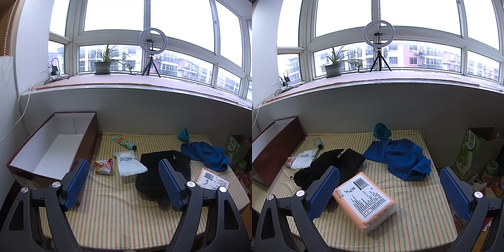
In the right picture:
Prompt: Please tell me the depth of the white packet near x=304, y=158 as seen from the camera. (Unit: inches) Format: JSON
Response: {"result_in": 13.1}

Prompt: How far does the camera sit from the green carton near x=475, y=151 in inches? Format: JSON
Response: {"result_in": 17.3}

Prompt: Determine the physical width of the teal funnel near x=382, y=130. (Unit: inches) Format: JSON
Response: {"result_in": 2.7}

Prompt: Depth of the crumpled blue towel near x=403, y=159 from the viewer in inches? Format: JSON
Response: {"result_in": 13.0}

